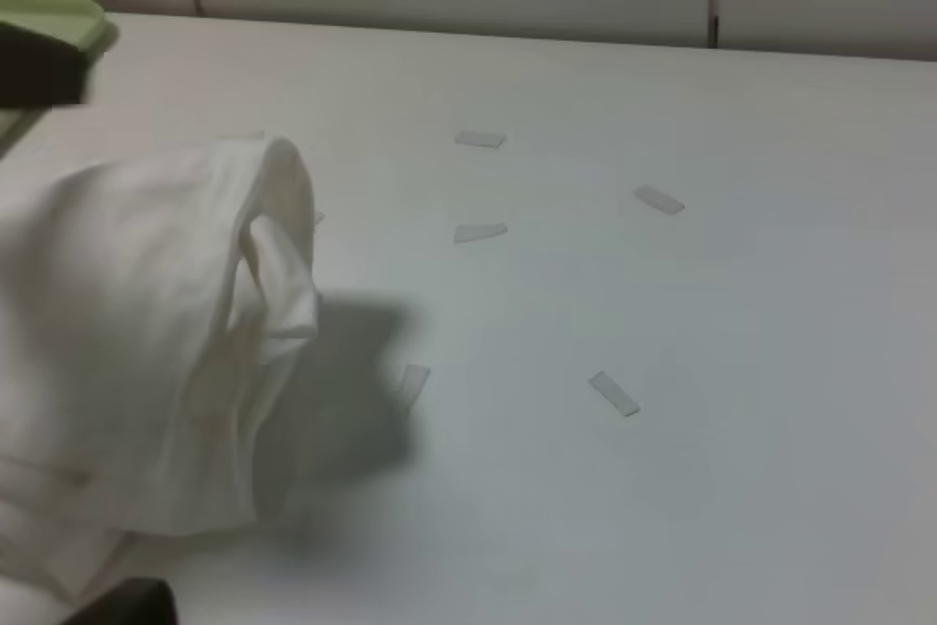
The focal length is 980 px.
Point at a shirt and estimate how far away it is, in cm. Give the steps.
Pixel: (148, 360)
Opposite edges: (159, 157), (159, 534)
Apparent size = 534 - 157 = 377 px
Actual size ~ 15.1 cm
Depth = focal length * actual size / apparent size = 980 * 15.1 / 377 = 39.3 cm
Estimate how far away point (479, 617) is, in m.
0.399
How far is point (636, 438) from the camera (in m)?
0.452
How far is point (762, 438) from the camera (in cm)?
44.4
